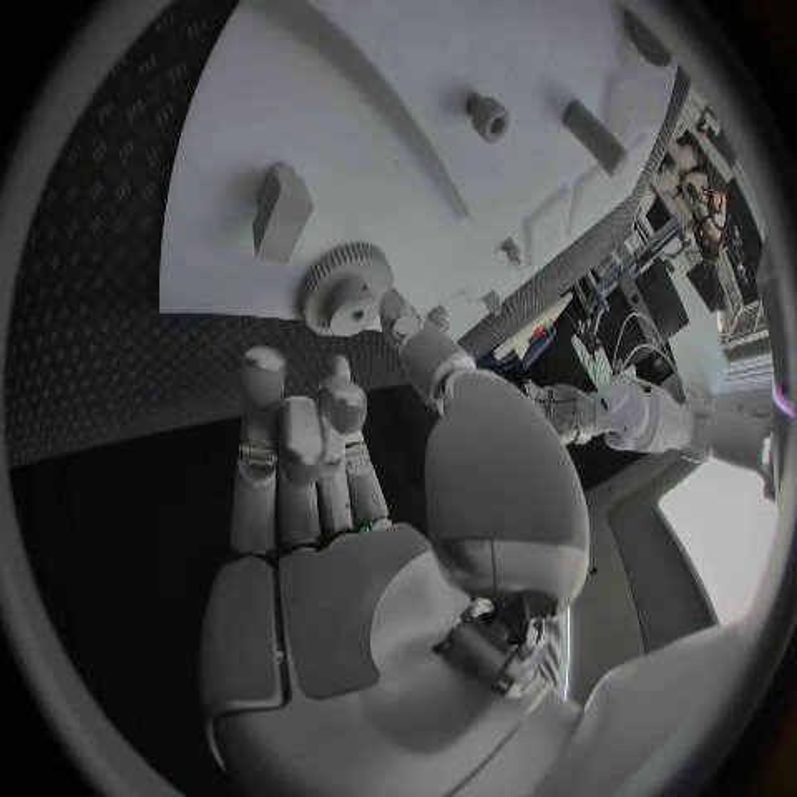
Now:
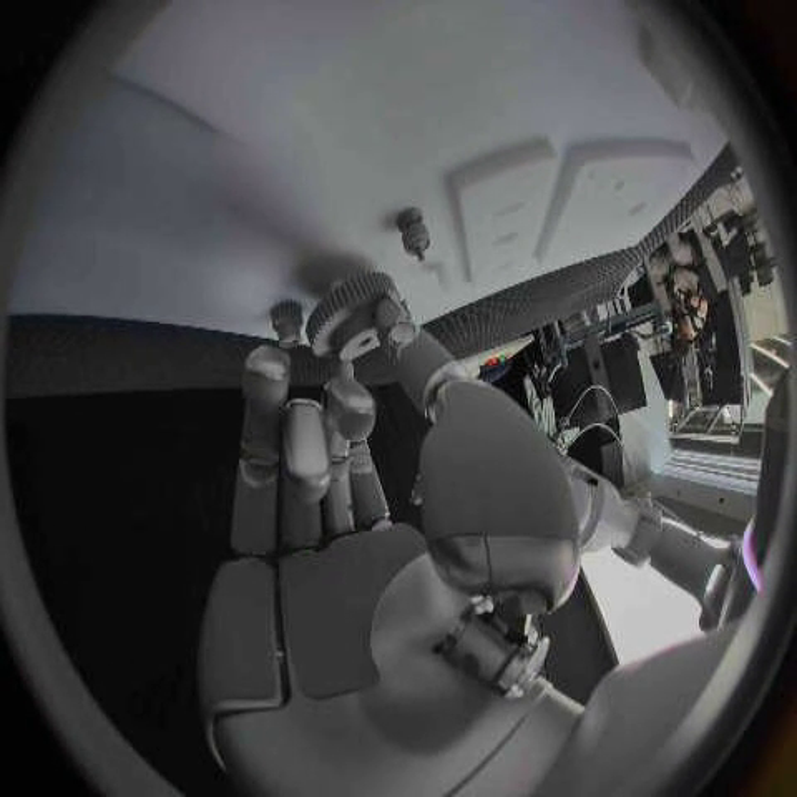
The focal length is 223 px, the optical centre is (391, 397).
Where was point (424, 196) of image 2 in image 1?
[515, 231]
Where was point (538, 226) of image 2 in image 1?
[566, 221]
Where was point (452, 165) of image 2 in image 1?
[528, 214]
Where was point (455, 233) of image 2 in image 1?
[525, 242]
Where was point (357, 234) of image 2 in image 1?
[484, 257]
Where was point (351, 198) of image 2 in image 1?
[488, 241]
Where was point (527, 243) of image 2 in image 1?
[560, 232]
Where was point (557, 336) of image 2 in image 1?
[593, 285]
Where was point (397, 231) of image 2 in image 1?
[501, 251]
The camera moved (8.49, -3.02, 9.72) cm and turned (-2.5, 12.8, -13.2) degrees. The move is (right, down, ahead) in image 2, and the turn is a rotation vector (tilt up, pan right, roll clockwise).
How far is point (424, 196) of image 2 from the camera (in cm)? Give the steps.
Match in image 1: (515, 231)
Lens distortion: too large to triangulate
Depth ≈ 8.8 cm
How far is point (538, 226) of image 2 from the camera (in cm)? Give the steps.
Match in image 1: (566, 221)
Lens distortion: too large to triangulate
Depth ≈ 11.5 cm
